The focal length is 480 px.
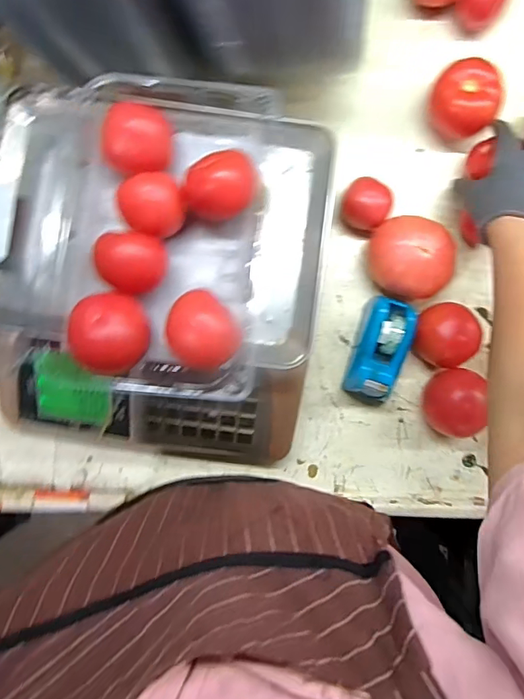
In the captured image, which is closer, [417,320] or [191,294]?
[191,294]

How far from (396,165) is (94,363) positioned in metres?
0.429

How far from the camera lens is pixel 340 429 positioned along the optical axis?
22.12 inches

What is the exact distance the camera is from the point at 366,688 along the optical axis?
18.2 cm

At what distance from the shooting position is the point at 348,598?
0.215 m

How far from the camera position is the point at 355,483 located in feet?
1.833

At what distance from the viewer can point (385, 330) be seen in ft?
1.657

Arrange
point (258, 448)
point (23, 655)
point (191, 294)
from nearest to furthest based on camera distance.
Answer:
point (23, 655) < point (191, 294) < point (258, 448)

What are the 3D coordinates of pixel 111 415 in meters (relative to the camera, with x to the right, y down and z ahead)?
(-0.159, 0.067, 0.516)

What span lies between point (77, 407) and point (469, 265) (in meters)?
0.477

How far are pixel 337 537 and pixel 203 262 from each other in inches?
11.28

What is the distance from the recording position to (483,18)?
1.776ft

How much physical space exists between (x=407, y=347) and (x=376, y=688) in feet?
1.232

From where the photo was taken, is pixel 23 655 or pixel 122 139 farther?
pixel 122 139

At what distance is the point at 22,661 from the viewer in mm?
213

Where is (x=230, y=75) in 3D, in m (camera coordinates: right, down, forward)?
(-0.036, -0.318, 0.531)

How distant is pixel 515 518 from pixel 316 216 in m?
0.302

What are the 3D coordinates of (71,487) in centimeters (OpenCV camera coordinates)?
(-21.7, 15.4, 56.2)

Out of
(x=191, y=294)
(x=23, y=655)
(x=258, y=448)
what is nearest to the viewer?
(x=23, y=655)

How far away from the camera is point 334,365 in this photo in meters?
0.565

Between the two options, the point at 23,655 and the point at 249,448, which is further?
the point at 249,448

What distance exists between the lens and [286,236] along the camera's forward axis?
453 mm

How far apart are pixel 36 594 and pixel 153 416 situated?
0.224 meters
